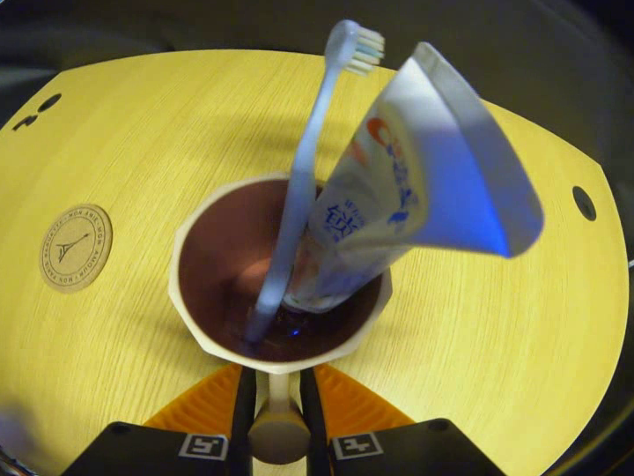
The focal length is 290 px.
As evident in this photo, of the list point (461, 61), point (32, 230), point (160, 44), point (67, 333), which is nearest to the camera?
point (67, 333)

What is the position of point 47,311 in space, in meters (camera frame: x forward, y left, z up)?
(0.159, 0.237, -0.078)

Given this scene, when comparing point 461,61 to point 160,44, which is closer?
point 461,61

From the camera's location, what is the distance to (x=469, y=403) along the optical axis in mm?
164

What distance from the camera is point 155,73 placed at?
29.3cm

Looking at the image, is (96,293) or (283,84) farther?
(283,84)

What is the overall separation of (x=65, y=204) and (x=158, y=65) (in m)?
0.281

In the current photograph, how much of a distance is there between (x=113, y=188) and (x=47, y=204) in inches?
3.83

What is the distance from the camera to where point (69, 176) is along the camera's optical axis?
0.215 m

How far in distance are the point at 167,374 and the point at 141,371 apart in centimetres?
2.2

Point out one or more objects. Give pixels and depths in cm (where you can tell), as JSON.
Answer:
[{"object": "yellow wood-grain desktop", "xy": [503, 335], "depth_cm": 18.7}, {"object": "printed emblem", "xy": [76, 247], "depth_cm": 18.6}, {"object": "pale blue plastic toothbrush", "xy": [300, 175]}, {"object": "white-and-blue toothpaste tube", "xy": [413, 167]}]

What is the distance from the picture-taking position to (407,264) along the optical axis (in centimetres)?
20.5

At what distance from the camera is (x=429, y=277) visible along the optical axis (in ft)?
0.664

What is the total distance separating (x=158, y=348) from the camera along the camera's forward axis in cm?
16.5

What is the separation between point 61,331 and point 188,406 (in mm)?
184

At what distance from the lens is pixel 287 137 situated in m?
0.247

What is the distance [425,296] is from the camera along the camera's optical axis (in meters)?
0.196

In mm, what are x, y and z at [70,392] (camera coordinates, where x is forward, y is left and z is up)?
(134, 200, -154)
